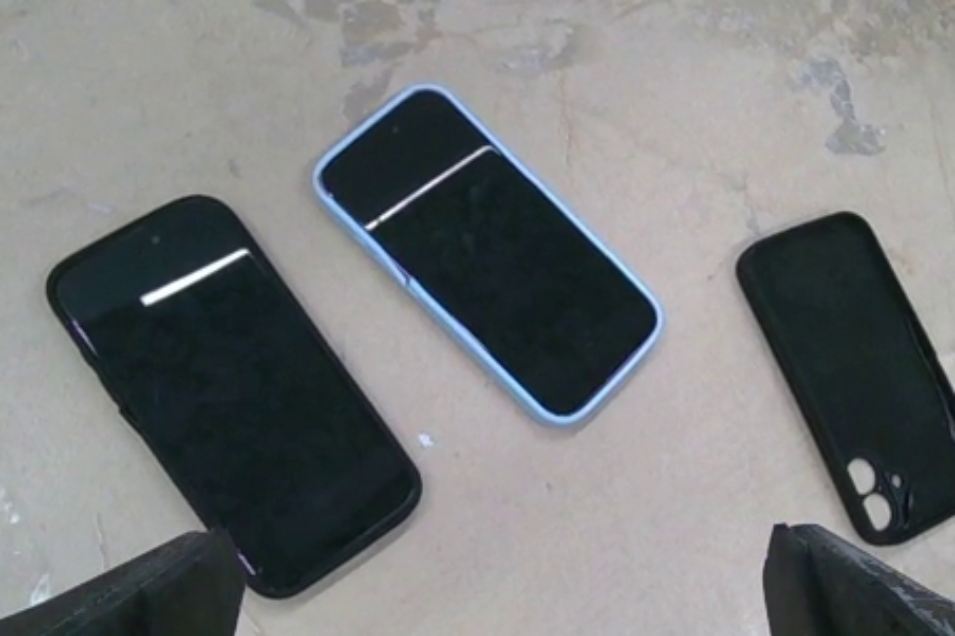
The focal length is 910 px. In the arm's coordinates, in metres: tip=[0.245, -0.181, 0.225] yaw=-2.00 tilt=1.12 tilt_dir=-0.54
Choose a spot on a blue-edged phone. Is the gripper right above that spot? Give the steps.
Blue-edged phone: pixel (467, 227)
Spot straight below the gripper: (391, 606)
Error right in the picture ≈ 0.022 m
Error up in the picture ≈ 0.154 m
Picture right, in the arm's axes = (cos(yaw), sin(yaw)) = (cos(-2.00), sin(-2.00)) = (-0.416, -0.909)
Picture up, in the arm's axes = (-sin(yaw), cos(yaw)) = (0.909, -0.416)
Move = error right * picture right + error up * picture up = 0.022 * (-0.416, -0.909) + 0.154 * (0.909, -0.416) = (0.131, -0.084) m
Target = tip + move = (0.245, -0.181) + (0.131, -0.084) = (0.376, -0.265) m
Length of the move = sqrt(0.131^2 + (-0.084)^2) = 0.156 m
Lined up (within 0.02 m)? 0.156 >= 0.02, so no
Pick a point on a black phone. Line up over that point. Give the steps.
Black phone: pixel (231, 385)
Spot straight below the gripper: (391, 606)
Error right in the picture ≈ -0.065 m
Error up in the picture ≈ 0.078 m
Picture right, in the arm's axes = (cos(yaw), sin(yaw)) = (cos(-2.00), sin(-2.00)) = (-0.416, -0.909)
Picture up, in the arm's axes = (-sin(yaw), cos(yaw)) = (0.909, -0.416)
Move = error right * picture right + error up * picture up = -0.065 * (-0.416, -0.909) + 0.078 * (0.909, -0.416) = (0.098, 0.027) m
Target = tip + move = (0.245, -0.181) + (0.098, 0.027) = (0.343, -0.154) m
Length of the move = sqrt(0.098^2 + 0.027^2) = 0.102 m
Lined up before moving (within 0.02 m)? 0.102 >= 0.02, so no
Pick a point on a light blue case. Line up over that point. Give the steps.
Light blue case: pixel (461, 332)
Spot straight below the gripper: (391, 606)
Error right in the picture ≈ 0.021 m
Error up in the picture ≈ 0.108 m
Picture right, in the arm's axes = (cos(yaw), sin(yaw)) = (cos(-2.00), sin(-2.00)) = (-0.416, -0.909)
Picture up, in the arm's axes = (-sin(yaw), cos(yaw)) = (0.909, -0.416)
Move = error right * picture right + error up * picture up = 0.021 * (-0.416, -0.909) + 0.108 * (0.909, -0.416) = (0.089, -0.064) m
Target = tip + move = (0.245, -0.181) + (0.089, -0.064) = (0.334, -0.245) m
Length of the move = sqrt(0.089^2 + (-0.064)^2) = 0.110 m
Lined up before moving (within 0.02 m)? 0.110 >= 0.02, so no
